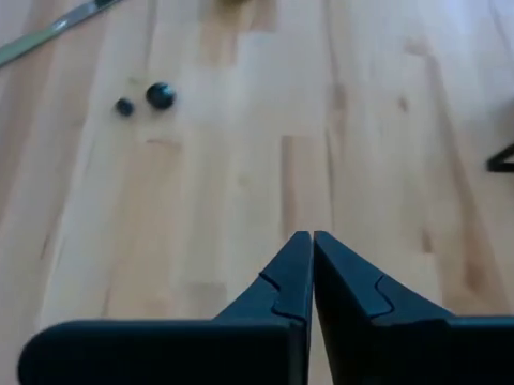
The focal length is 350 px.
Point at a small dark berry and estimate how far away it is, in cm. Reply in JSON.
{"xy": [161, 95], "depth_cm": 30.9}
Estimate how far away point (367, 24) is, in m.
0.40
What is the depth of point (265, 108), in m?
0.34
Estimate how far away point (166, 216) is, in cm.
28.7
